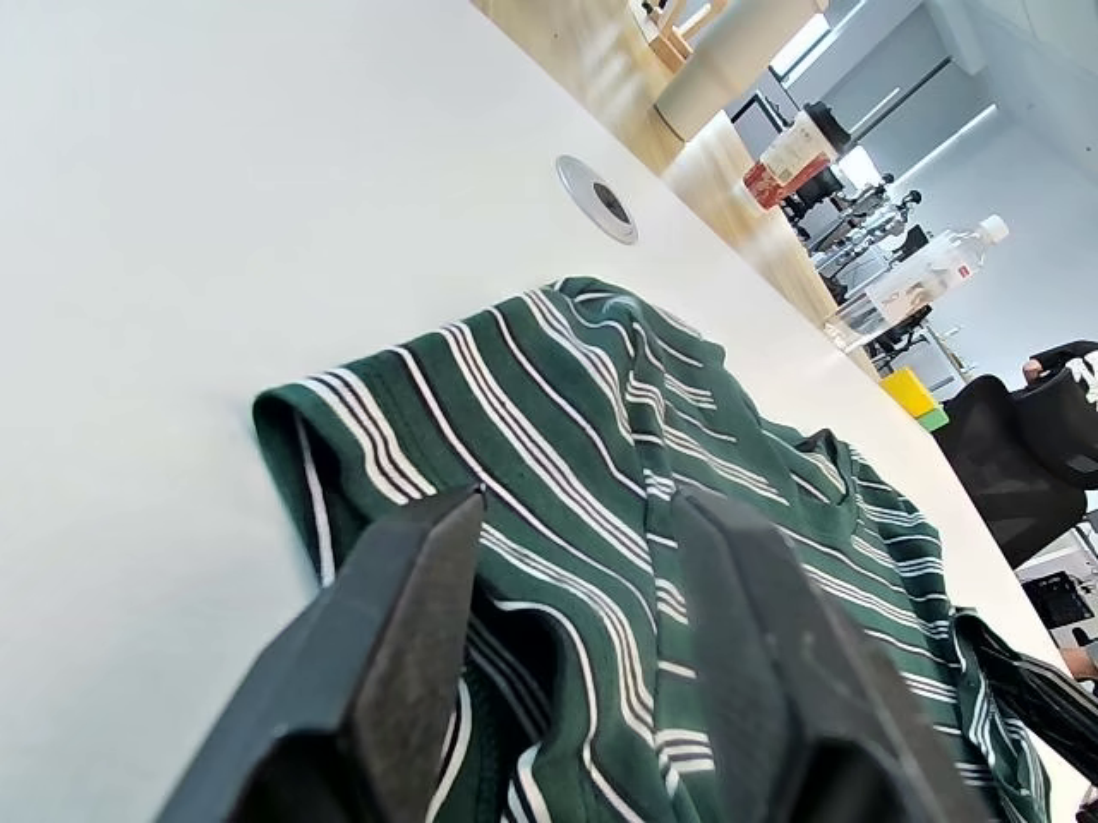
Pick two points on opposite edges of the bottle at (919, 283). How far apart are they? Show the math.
True span ~ 5.6 cm
Edges: (904, 261), (931, 301)
Span in the image = sqrt((931 - 904)**2 + (301 - 261)**2) = 48 px
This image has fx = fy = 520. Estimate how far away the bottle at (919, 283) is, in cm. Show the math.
Depth = focal length * true span / span in the image = 520 * 5.6 / 48 = 60.7 cm
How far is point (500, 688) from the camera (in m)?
0.105
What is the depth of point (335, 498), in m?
0.106
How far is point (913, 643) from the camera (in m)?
0.276
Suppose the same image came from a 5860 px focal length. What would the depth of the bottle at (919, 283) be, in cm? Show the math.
Depth = focal length * true span / span in the image = 5860 * 5.6 / 48 = 683.7 cm
